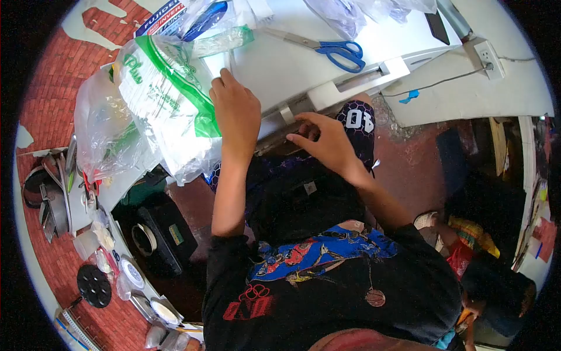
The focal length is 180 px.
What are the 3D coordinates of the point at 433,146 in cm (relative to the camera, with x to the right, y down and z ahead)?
(115.5, -26.5, 106.6)

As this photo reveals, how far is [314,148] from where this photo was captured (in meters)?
0.307

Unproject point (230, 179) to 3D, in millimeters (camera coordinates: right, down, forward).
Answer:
(-92, 0, 276)

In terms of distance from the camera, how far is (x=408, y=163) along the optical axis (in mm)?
1112

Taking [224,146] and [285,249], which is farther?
[285,249]

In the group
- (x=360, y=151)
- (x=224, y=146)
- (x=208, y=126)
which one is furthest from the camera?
(x=360, y=151)

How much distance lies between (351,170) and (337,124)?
0.080m

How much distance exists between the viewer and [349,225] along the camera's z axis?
0.316m

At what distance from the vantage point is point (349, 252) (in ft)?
0.807

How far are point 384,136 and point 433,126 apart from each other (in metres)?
0.492

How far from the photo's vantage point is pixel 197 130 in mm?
275

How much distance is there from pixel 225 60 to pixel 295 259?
1.277 feet

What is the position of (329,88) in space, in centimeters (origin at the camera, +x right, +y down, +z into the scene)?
(8.1, -17.8, 31.4)

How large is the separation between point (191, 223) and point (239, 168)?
1289 mm

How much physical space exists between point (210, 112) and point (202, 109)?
0.020 m

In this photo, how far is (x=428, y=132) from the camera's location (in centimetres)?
104.1

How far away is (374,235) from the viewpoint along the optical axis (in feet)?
0.889

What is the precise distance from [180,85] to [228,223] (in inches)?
10.57

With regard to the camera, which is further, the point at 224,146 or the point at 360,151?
the point at 360,151

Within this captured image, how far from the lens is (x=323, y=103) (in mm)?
322

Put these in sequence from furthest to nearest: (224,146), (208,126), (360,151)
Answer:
(360,151) > (208,126) > (224,146)

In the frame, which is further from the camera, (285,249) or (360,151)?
(360,151)

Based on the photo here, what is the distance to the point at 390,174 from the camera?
1.142 meters
